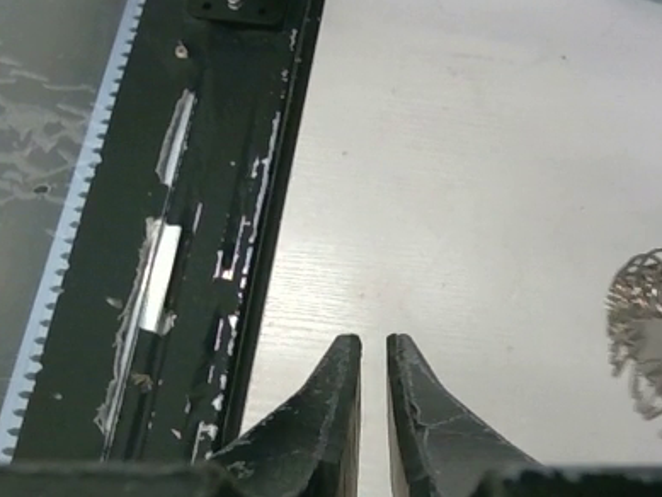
How far from the camera would you say the surface at [169, 12] is?
Options: 89in | 42in | 19in | 9in
19in

Can you tell how far the surface at [4, 19] is from the camera?
Options: 31in | 20in
20in

Estimate depth: the surface at [133, 276].
Options: 17in | 8in
17in

